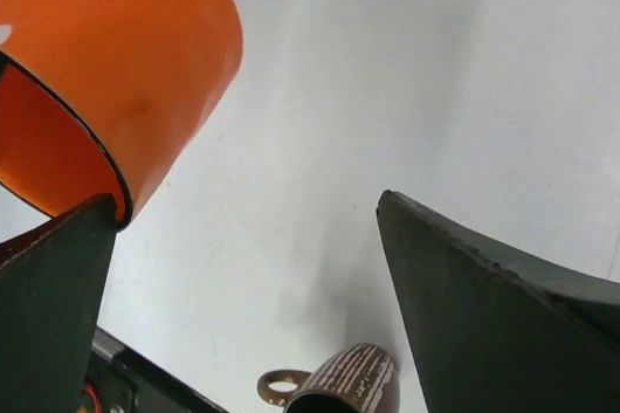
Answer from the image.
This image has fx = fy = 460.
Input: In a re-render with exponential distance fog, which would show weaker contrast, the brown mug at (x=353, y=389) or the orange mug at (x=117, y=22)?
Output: the brown mug
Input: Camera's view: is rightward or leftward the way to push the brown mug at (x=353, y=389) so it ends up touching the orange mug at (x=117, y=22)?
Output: leftward
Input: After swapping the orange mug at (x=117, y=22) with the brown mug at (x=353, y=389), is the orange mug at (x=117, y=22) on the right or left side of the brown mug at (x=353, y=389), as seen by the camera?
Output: right
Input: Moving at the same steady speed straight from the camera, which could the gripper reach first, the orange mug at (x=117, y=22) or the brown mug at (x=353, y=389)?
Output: the orange mug
